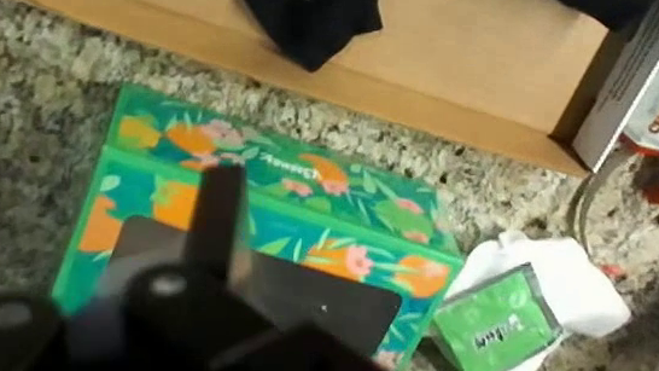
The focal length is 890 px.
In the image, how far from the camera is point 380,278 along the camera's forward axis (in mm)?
548

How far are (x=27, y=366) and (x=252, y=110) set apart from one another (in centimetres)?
49.0

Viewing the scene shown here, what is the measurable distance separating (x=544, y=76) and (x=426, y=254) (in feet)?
0.482

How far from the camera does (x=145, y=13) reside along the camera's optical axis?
1.761ft

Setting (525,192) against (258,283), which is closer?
(258,283)

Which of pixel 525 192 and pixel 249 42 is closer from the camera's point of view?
pixel 249 42

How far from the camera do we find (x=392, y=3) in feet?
1.796

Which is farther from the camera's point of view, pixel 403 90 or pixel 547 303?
pixel 547 303

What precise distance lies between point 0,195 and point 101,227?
0.130 metres

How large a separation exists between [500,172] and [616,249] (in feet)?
0.389

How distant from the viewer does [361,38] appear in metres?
0.558

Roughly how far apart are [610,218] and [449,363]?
161 mm

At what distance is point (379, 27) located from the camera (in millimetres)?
543

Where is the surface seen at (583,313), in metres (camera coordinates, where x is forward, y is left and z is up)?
(0.671, -0.190, -0.095)

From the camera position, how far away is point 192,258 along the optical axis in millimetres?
127

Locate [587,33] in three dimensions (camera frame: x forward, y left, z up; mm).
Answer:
(570, -168, 99)

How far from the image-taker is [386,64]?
0.571m

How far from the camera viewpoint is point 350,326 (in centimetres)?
56.3

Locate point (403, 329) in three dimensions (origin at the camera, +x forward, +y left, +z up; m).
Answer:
(0.570, -0.047, -0.090)

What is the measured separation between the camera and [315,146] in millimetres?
598

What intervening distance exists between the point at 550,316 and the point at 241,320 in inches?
22.79
